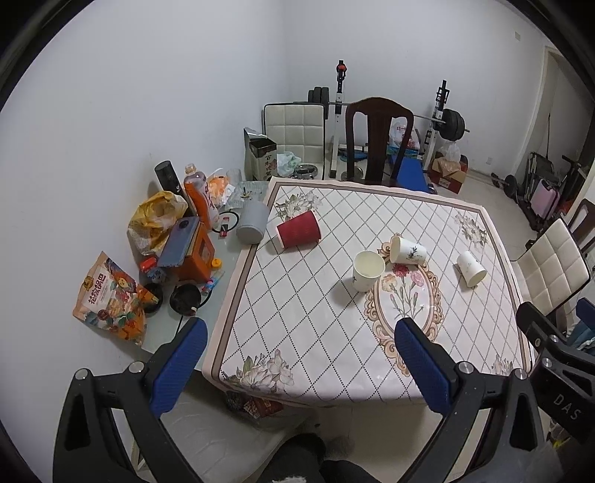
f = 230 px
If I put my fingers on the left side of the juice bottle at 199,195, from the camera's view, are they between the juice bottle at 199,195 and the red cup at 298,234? no
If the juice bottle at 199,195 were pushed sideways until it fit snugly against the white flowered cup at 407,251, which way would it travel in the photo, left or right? right
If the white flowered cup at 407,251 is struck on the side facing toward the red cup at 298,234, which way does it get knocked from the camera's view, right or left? right
